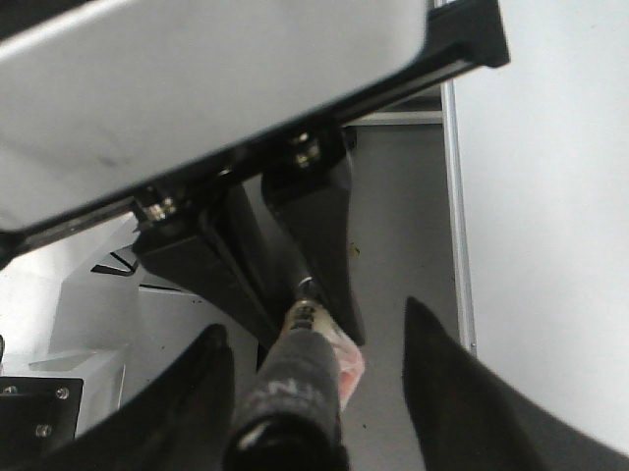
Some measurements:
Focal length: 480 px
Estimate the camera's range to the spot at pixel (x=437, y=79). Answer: 119 mm
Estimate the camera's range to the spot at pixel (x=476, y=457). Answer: 71 mm
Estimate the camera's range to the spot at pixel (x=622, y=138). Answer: 342 mm
